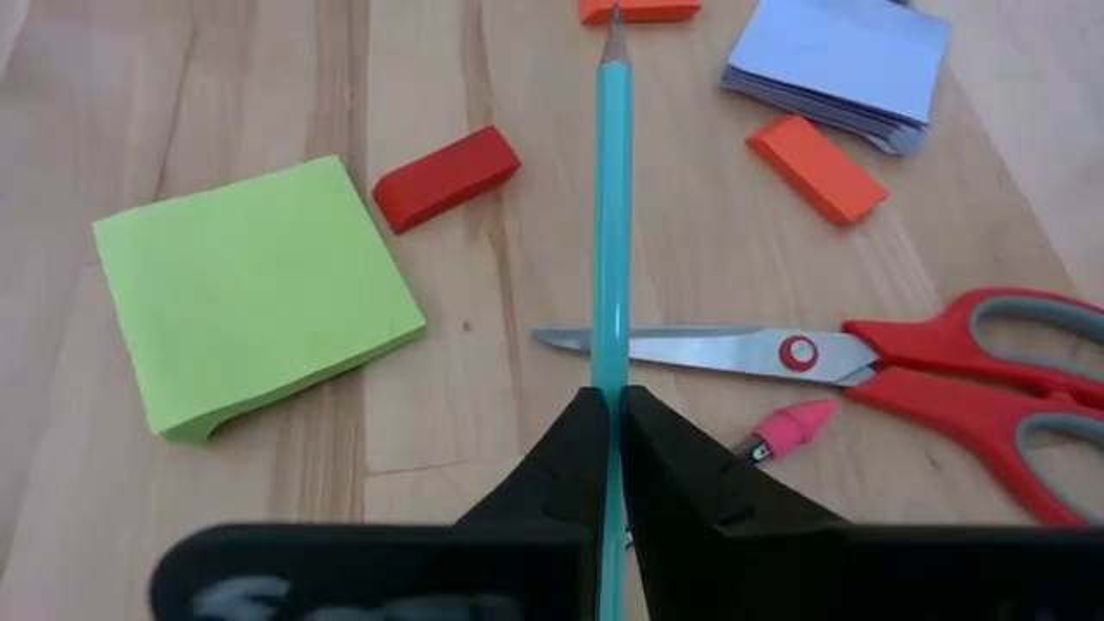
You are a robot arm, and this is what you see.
Suppose the robot wants the red scissors dead centre in its view. Should it rotate the camera left or right?
(A) left (B) right
B
A speaker who always confuses left and right asks for 'the right one' of the red scissors and the red block @ x=445, y=176 in this picture. Which do they actually want, the red block @ x=445, y=176 or the red scissors?
(A) the red scissors (B) the red block
B
Tracing a straight line with your finger from the orange block @ x=818, y=168 toward the red block @ x=445, y=176, do you move left or right?
(A) right (B) left
B
In a NumPy image array indexed as img[row, col] with row 0 at the top, is the row index of the red block @ x=445, y=176 larger than that of the red scissors?
(A) no (B) yes
A
Reading the image line by line, starting at the top like a page of text, which of the red scissors or the orange block @ x=818, y=168 comes later?
(A) the red scissors (B) the orange block
A
